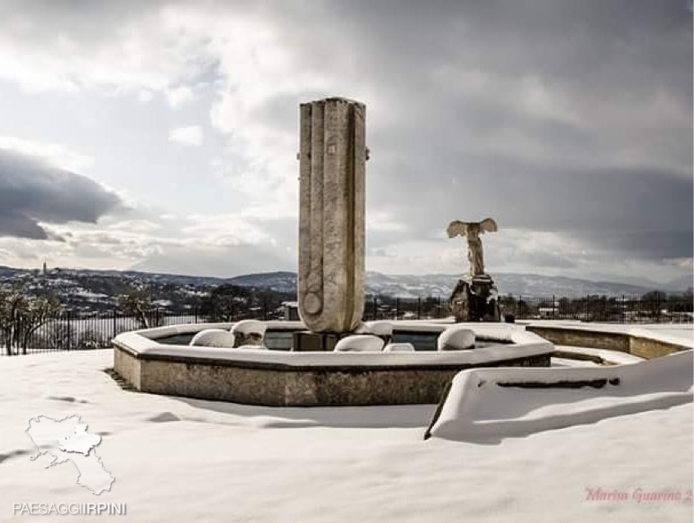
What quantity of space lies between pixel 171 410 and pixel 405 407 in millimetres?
3057

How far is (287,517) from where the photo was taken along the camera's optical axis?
3.25 meters

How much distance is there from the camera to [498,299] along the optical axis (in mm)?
19578

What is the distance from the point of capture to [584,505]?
3373mm

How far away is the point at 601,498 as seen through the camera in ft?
11.4

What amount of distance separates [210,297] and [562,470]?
29458 mm

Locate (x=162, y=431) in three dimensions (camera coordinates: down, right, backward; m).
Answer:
(1.81, -1.97, -5.93)

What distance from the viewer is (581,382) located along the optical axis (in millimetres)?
6629

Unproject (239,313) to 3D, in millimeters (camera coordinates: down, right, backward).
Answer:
(2896, -6020, -31062)

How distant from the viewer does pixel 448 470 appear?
398 centimetres

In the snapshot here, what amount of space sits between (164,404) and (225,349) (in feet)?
3.71

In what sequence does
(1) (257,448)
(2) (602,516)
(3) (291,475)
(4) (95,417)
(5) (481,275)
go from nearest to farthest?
(2) (602,516) < (3) (291,475) < (1) (257,448) < (4) (95,417) < (5) (481,275)

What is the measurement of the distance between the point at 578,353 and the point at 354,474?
1002cm

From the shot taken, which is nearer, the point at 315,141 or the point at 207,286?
the point at 315,141

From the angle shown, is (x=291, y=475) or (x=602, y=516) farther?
(x=291, y=475)

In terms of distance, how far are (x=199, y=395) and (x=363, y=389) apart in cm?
242

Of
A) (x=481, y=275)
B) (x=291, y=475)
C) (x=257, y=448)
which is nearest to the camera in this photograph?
(x=291, y=475)

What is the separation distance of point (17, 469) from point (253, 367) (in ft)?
11.8

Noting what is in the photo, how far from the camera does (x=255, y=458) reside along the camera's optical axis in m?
4.49

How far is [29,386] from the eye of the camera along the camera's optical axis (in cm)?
873

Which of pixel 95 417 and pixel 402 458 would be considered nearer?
pixel 402 458

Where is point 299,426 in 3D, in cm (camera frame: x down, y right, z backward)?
(190, -54, -639)

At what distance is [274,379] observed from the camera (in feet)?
24.8
